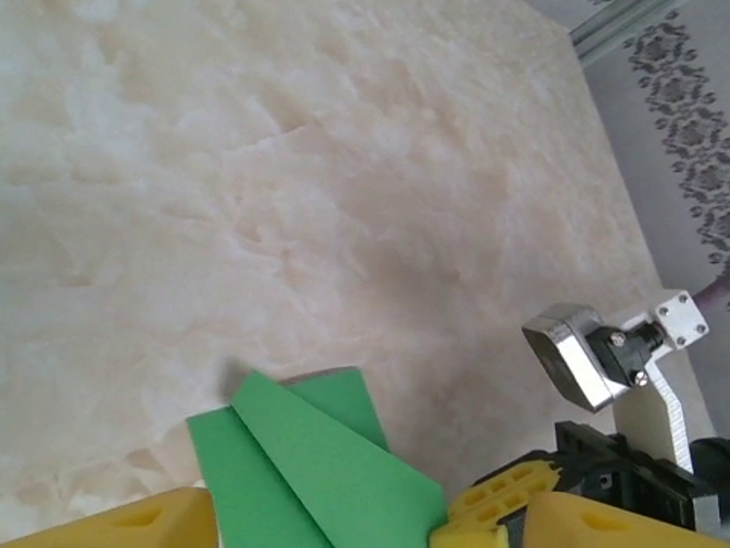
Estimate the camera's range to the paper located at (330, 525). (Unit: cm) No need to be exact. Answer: approx. 24 cm
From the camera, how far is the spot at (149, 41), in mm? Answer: approx. 289 mm
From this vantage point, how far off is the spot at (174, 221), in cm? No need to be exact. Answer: approx. 26 cm
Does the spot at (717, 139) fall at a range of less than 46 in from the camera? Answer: yes
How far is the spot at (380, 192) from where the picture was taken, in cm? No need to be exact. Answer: approx. 37 cm
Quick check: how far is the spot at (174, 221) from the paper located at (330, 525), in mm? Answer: approx. 145 mm
